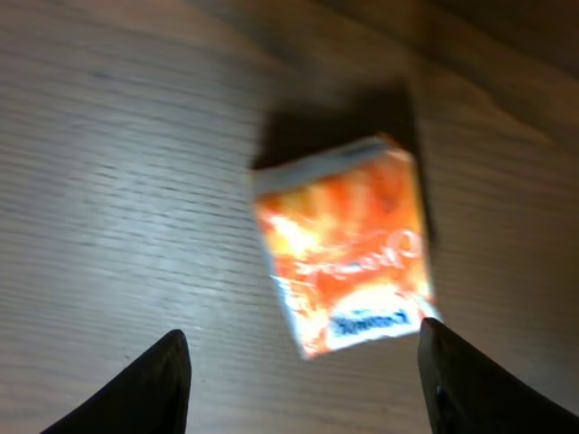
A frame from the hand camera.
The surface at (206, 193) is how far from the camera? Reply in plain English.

0.149 m.

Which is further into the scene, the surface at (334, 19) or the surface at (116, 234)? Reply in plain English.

The farther one is the surface at (116, 234).

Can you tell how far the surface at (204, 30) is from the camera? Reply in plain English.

I'd say 0.123 m.

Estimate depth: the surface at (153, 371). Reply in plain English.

Approximately 0.080 m.

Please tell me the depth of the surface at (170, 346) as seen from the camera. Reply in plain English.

It's 0.092 m away.

